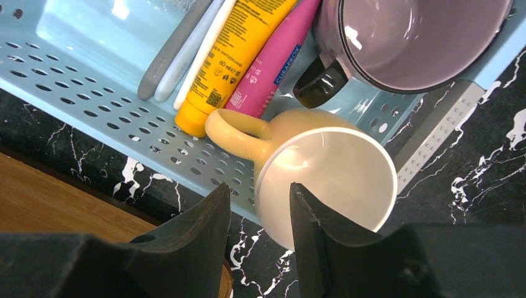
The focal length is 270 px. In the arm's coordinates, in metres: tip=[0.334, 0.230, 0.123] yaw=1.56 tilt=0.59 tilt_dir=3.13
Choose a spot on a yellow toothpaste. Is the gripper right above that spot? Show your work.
Yellow toothpaste: at (256, 17)
Going straight down, the gripper lands at: (249, 183)
Gap right in the picture ≈ 0.004 m
Gap up in the picture ≈ 0.098 m
Picture right, in the arm's axes = (cos(yaw), sin(yaw)) = (cos(1.56), sin(1.56)) = (0.011, 1.000)
Picture up, in the arm's axes = (-sin(yaw), cos(yaw)) = (-1.000, 0.011)
Move = gap right · picture right + gap up · picture up = 0.004 · (0.011, 1.000) + 0.098 · (-1.000, 0.011) = (-0.098, 0.005) m
New position = tip + move = (0.334, 0.230) + (-0.098, 0.005) = (0.236, 0.235) m
Distance to move = √((-0.098)² + 0.005²) = 0.098 m
Lined up (within 0.02 m)? 0.098 ≥ 0.02, so no
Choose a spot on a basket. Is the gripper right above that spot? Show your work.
Basket: at (81, 46)
Going straight down, the gripper lands at: (249, 183)
Gap right in the picture ≈ -0.139 m
Gap up in the picture ≈ 0.081 m
Picture right, in the arm's axes = (cos(yaw), sin(yaw)) = (cos(1.56), sin(1.56)) = (0.011, 1.000)
Picture up, in the arm's axes = (-sin(yaw), cos(yaw)) = (-1.000, 0.011)
Move = gap right · picture right + gap up · picture up = -0.139 · (0.011, 1.000) + 0.081 · (-1.000, 0.011) = (-0.083, -0.138) m
New position = tip + move = (0.334, 0.230) + (-0.083, -0.138) = (0.251, 0.092) m
Distance to move = √((-0.083)² + (-0.138)²) = 0.161 m
Lined up (within 0.02 m)? 0.161 ≥ 0.02, so no
